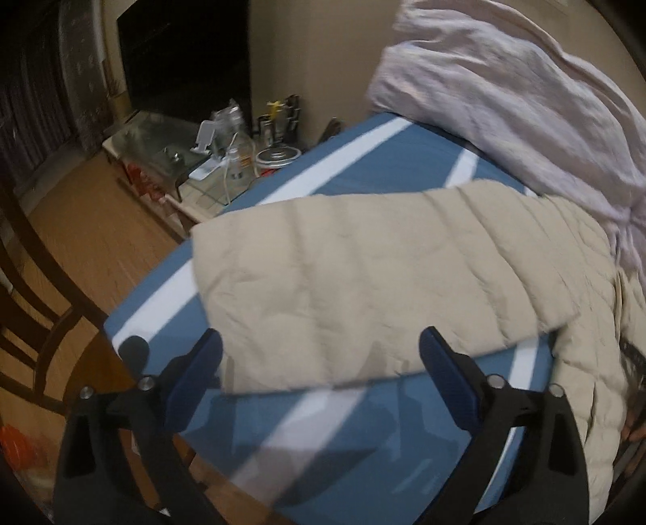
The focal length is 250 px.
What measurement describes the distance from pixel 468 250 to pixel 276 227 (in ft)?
0.54

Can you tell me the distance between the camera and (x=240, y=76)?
535mm

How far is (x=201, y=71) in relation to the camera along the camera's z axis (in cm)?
57.9

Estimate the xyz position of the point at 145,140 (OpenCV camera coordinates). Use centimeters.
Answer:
(-98.3, -68.3, 99.3)

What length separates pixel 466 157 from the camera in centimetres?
32.9

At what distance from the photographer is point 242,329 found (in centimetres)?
14.2

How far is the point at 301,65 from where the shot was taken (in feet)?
1.91

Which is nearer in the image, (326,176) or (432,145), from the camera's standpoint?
(326,176)

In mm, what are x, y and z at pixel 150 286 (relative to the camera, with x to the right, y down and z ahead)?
(-140, 18, 168)

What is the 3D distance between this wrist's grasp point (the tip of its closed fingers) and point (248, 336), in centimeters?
4.6

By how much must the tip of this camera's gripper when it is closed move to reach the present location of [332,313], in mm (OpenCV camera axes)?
(7, -3, 26)

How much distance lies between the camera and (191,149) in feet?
2.07

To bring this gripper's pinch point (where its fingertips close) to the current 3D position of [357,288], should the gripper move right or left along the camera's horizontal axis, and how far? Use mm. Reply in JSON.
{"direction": "right", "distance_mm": 24}

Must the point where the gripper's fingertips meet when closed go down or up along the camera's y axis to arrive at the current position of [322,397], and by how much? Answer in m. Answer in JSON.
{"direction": "down", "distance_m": 0.048}

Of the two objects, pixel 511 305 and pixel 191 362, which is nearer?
pixel 191 362

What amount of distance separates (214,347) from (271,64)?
0.88 meters

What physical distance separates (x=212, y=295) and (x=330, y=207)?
11.5 cm

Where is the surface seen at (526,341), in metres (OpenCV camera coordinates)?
(0.187, 0.071, 0.161)

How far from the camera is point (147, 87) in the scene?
2.615 ft

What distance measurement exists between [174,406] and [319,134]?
2.744 ft

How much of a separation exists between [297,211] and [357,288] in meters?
0.08

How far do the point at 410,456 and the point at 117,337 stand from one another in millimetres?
229

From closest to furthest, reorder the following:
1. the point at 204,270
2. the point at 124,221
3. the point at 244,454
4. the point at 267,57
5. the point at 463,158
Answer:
the point at 244,454 → the point at 204,270 → the point at 463,158 → the point at 267,57 → the point at 124,221

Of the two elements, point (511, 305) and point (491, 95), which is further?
point (491, 95)

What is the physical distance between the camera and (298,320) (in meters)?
0.15

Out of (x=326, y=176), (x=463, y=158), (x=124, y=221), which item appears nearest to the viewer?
(x=326, y=176)

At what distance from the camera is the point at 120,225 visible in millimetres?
1171
